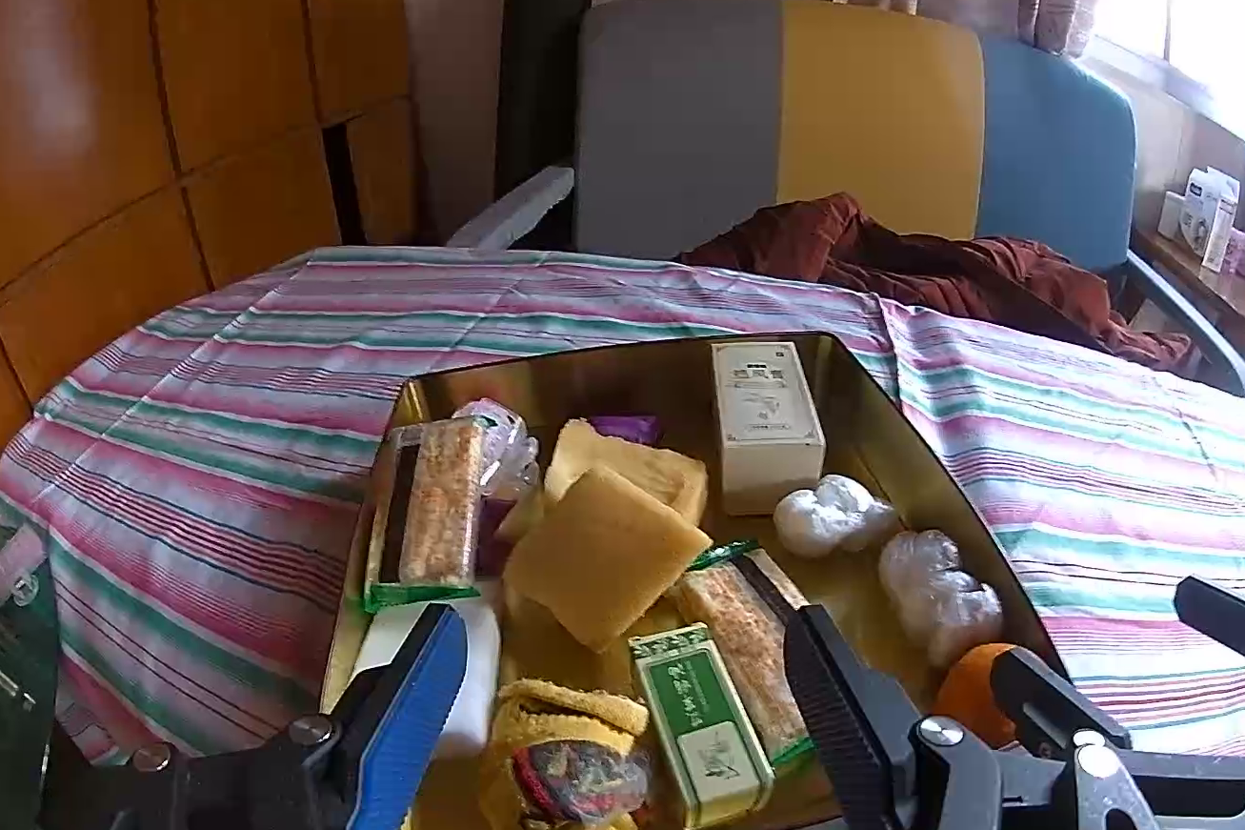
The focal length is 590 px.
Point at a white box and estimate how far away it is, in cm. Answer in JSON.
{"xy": [766, 415], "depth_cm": 29.5}
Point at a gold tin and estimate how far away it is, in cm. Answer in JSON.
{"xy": [637, 354], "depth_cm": 35.7}
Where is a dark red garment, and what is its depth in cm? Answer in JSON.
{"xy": [923, 267], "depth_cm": 60.7}
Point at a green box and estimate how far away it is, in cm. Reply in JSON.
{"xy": [699, 724], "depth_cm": 18.5}
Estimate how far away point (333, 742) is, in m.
0.075
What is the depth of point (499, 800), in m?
0.155
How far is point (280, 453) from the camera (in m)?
0.373
